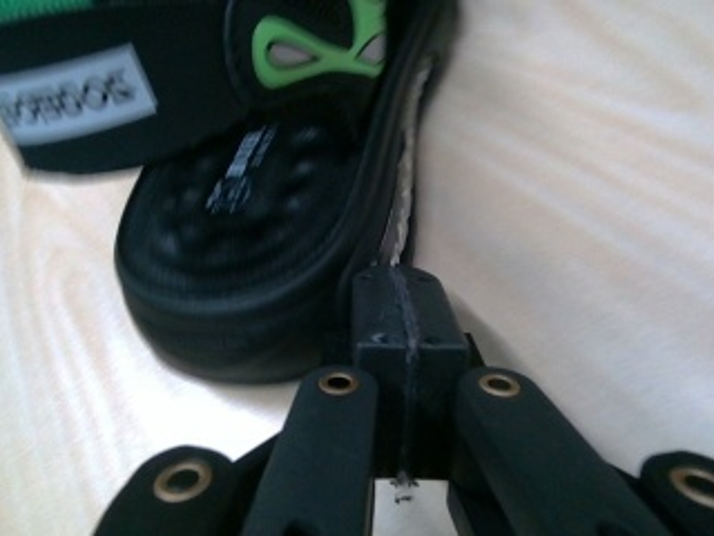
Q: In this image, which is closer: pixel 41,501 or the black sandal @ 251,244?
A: The black sandal @ 251,244.
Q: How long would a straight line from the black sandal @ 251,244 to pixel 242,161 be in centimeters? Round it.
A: 3 centimeters.
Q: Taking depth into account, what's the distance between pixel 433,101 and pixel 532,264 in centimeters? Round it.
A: 7 centimeters.
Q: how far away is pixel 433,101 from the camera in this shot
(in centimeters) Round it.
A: 16 centimeters.
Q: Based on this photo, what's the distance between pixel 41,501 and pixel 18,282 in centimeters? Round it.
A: 8 centimeters.
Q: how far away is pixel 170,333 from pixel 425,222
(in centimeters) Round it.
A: 7 centimeters.
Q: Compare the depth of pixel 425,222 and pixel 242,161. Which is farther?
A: Pixel 425,222.
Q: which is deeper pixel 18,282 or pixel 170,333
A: Pixel 18,282.
